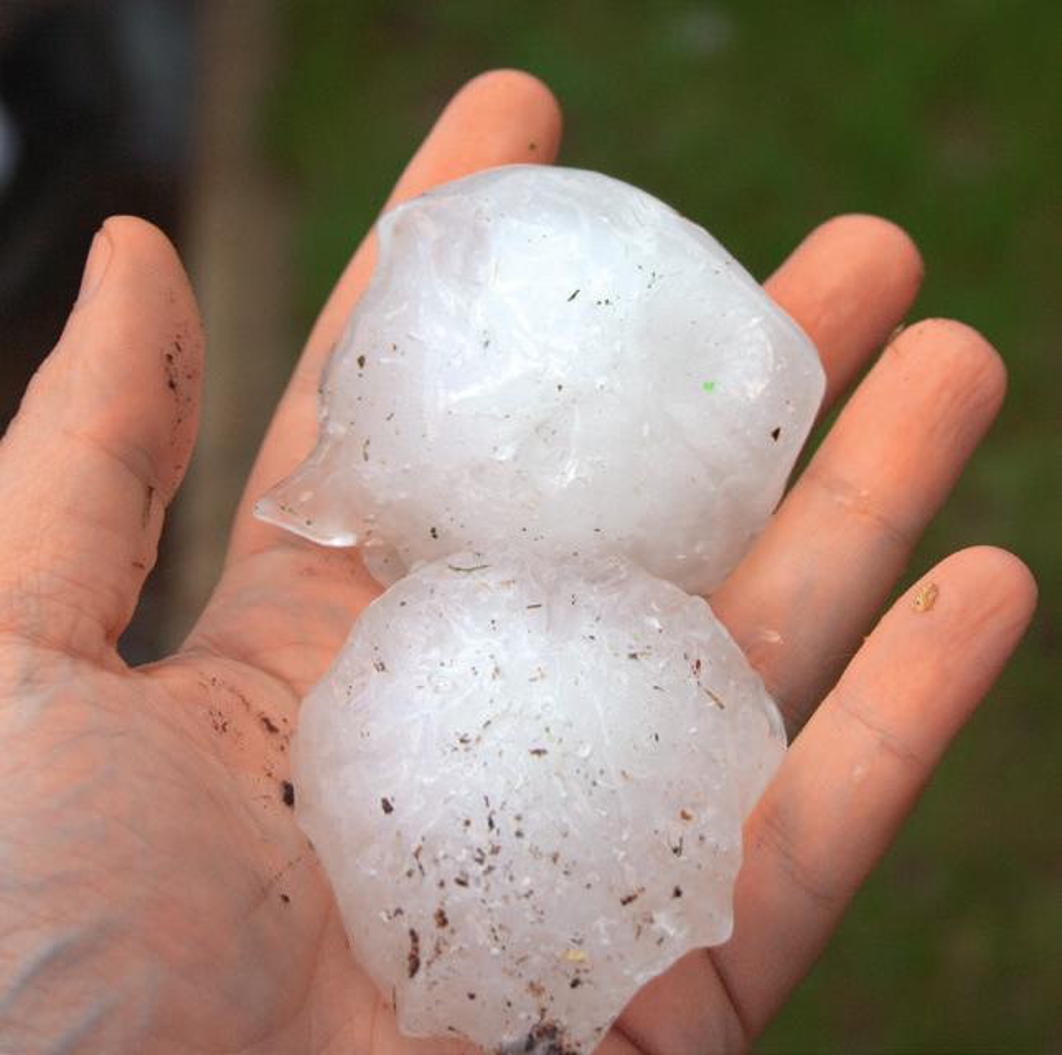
**Question:** How wide is the translucent ice chunk located at (556, 388) where the fingers would close on it? Roughly is fine.
**Answer:** 6 cm.

**Question:** What depth does the camera see the translucent ice chunk located at (556, 388) at? Roughly is fine.
**Answer:** 26 cm.

